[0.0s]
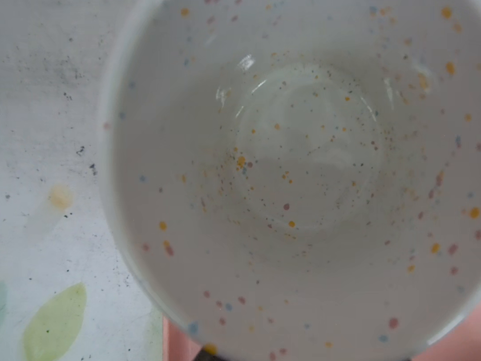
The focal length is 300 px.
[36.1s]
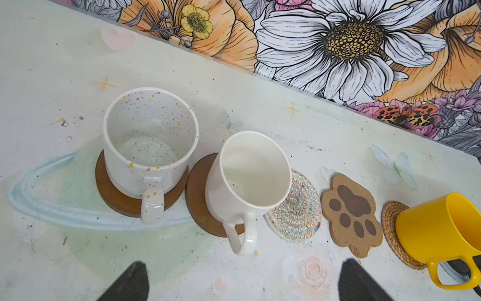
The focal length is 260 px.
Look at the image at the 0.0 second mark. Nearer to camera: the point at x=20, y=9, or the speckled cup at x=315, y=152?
the speckled cup at x=315, y=152

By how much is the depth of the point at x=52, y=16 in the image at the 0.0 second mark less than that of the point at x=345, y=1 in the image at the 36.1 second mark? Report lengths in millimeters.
231 millimetres

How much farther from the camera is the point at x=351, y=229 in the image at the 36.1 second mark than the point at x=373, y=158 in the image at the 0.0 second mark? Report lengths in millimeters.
277 millimetres

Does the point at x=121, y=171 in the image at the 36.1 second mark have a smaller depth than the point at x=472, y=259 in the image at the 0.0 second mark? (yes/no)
no

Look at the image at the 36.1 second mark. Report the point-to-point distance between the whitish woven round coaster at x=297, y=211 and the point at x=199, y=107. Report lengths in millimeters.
216 millimetres

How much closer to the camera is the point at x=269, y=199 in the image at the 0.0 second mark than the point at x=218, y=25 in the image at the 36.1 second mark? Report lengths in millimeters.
306 millimetres

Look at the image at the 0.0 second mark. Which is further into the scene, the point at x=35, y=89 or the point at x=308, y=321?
the point at x=35, y=89

